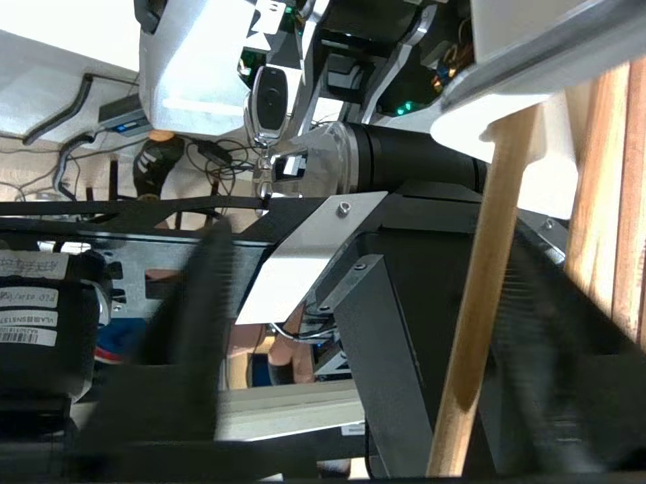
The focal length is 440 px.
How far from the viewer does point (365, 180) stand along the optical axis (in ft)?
1.269

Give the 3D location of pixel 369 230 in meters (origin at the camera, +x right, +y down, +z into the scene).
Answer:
(0.035, -0.008, 0.334)

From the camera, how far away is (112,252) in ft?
0.963

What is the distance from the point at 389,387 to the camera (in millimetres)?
317

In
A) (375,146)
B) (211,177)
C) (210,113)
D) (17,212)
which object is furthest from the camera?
(211,177)

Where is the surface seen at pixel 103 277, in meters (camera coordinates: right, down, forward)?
(-0.155, 0.025, 0.305)

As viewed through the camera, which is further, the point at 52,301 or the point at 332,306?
the point at 332,306

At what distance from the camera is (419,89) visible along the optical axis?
59.4cm

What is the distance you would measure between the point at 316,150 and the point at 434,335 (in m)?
0.213

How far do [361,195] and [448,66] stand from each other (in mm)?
327

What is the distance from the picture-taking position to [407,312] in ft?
1.006

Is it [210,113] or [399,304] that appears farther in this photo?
[210,113]

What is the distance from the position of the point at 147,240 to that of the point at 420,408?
208 mm

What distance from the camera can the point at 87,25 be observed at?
35.57 inches

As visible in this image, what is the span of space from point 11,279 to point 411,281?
26.4 centimetres

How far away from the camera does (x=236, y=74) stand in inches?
24.47

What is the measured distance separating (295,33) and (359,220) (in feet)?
1.046

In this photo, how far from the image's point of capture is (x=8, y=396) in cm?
25.5

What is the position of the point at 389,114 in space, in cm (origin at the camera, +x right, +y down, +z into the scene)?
(9.1, -17.6, 61.0)

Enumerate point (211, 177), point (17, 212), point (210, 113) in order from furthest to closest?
point (211, 177)
point (210, 113)
point (17, 212)

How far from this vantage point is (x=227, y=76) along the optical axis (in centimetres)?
63.1

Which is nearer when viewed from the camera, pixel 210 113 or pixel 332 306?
pixel 332 306
